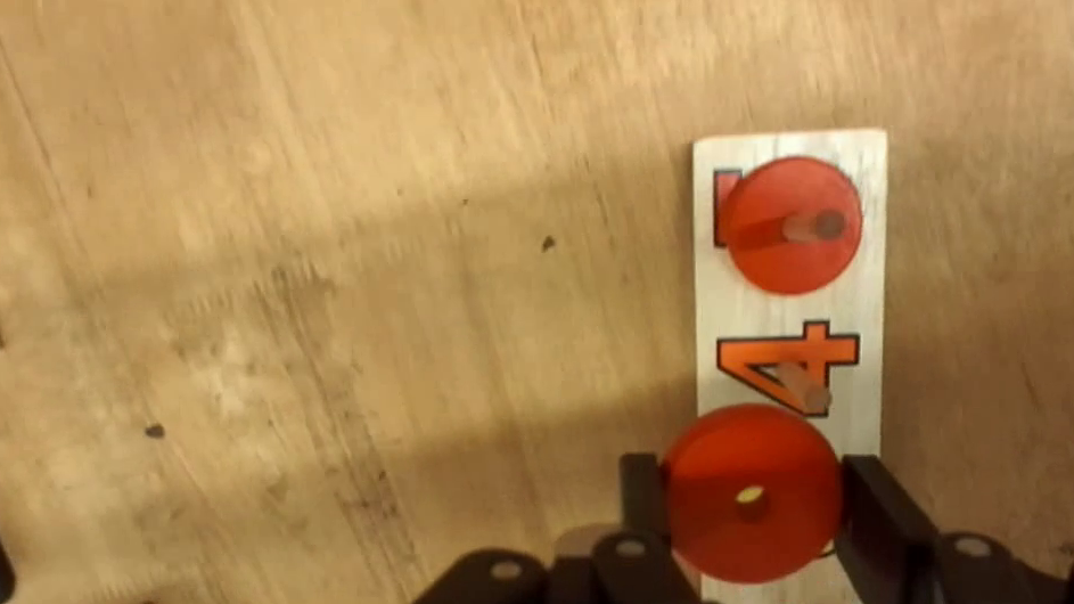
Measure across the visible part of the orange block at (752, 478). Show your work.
Actual size ≈ 3.6 cm
Endpoints: (745, 403), (762, 582)
Size in the image = √((762 - 745)² + (582 - 403)²) = 180 px
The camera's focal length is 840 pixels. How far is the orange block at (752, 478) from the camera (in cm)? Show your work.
Distance = focal length × actual size / size in the image = 840 × 3.6 / 180 = 16.8 cm
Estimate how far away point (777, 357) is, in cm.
25.2
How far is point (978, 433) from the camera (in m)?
0.26
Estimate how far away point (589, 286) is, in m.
0.25
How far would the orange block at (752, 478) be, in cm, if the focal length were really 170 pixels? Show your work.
Distance = focal length × actual size / size in the image = 170 × 3.6 / 180 = 3.4 cm
